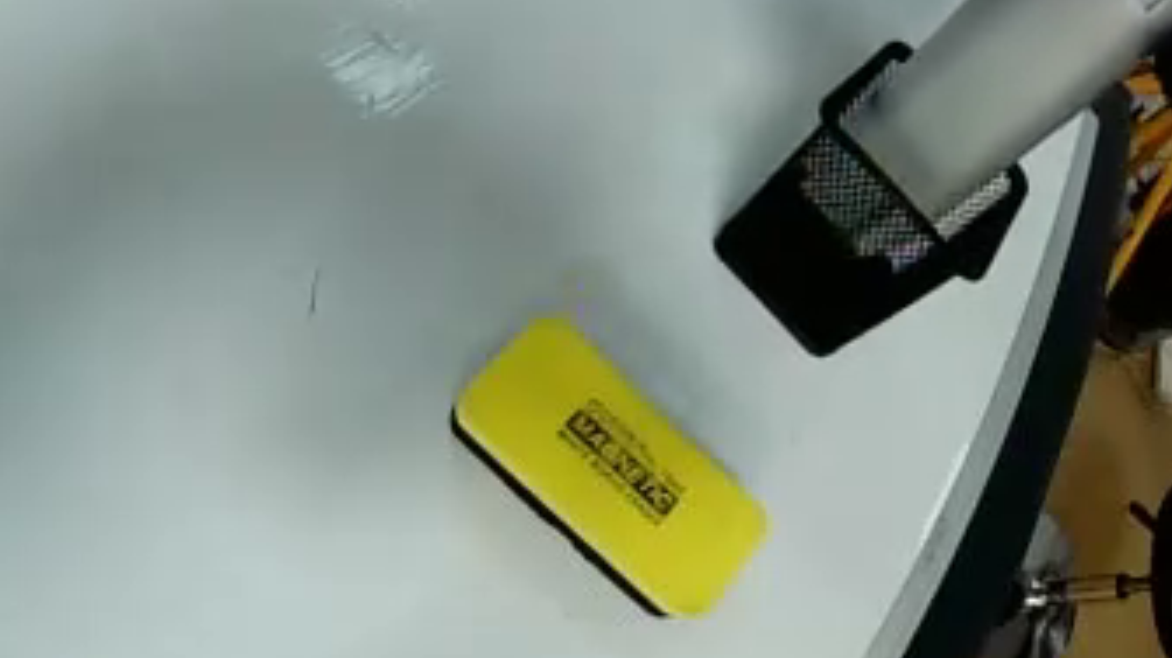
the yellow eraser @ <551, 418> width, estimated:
5.0 centimetres
